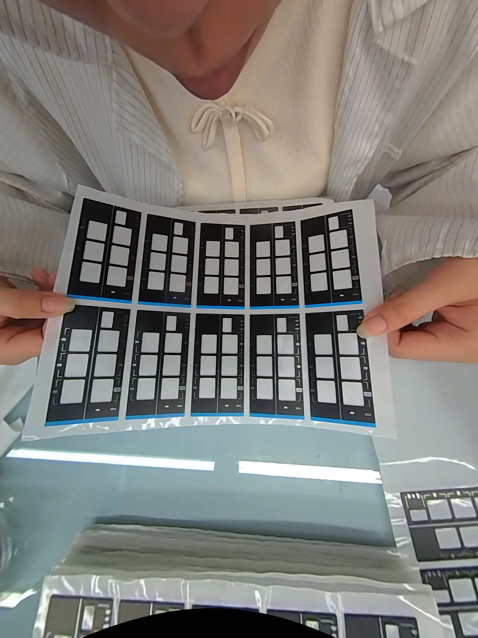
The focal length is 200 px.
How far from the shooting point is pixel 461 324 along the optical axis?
0.433ft

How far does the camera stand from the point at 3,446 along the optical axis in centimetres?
19.8

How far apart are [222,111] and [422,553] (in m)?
0.398

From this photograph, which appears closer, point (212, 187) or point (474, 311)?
point (474, 311)

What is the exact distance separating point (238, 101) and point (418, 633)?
0.405m

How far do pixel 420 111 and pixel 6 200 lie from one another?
413 mm

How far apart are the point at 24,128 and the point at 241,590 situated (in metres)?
0.412

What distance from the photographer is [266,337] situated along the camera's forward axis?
0.187 metres

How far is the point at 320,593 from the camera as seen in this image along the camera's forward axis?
0.137 meters

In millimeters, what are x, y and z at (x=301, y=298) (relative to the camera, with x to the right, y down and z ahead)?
(58, -20, 189)

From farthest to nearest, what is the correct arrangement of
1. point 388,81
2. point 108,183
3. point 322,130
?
point 108,183 > point 322,130 > point 388,81

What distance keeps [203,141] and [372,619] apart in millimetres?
400

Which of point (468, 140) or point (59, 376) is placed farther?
point (468, 140)

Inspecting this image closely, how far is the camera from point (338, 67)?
15.8 centimetres

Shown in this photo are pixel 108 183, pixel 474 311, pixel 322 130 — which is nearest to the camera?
pixel 474 311

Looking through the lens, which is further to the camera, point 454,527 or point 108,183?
point 108,183

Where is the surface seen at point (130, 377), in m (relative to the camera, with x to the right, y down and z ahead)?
(-0.090, 0.049, 0.169)

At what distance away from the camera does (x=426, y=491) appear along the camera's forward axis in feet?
0.569

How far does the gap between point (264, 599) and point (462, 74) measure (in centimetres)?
41.9

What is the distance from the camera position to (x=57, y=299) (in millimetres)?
154

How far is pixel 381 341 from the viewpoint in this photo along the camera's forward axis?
160 millimetres

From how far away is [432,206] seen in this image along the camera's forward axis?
0.201m

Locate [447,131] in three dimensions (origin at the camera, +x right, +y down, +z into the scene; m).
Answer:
(0.200, -0.180, 0.195)
